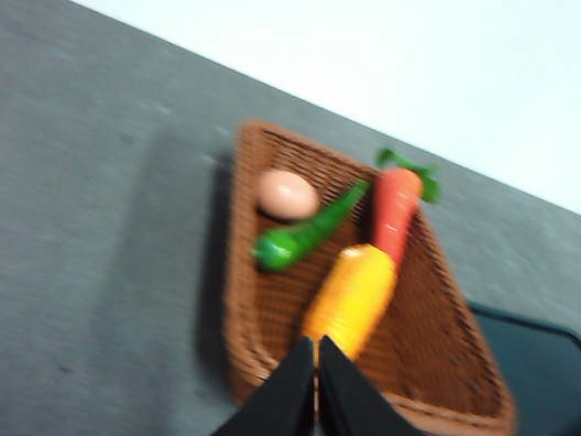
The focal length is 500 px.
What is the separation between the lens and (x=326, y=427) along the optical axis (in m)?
0.105

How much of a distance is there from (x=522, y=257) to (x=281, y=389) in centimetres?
69.0

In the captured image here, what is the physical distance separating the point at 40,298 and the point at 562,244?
0.803 meters

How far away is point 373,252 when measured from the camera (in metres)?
0.390

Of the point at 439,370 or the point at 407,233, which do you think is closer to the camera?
the point at 439,370

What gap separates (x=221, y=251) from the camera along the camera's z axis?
40.7cm

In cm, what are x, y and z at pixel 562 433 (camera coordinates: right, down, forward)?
(23.8, 18.8, 42.3)

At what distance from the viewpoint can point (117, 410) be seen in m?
0.269

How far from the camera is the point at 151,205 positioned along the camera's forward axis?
0.413 metres

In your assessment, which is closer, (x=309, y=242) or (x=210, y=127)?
(x=309, y=242)

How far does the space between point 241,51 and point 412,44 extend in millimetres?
254

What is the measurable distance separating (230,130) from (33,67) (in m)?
0.200

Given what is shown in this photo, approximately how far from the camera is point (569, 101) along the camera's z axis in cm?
84.3

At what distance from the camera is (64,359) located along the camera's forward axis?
10.99 inches

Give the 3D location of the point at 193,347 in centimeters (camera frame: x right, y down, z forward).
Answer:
(-6.2, 8.3, 32.2)

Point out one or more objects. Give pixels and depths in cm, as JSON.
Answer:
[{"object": "corn", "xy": [352, 301], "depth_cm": 33.5}, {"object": "brown wicker basket", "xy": [451, 355], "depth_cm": 35.9}, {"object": "green pepper", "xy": [303, 235], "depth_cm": 39.9}]

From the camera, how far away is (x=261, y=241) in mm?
363

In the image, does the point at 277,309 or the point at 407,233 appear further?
the point at 407,233
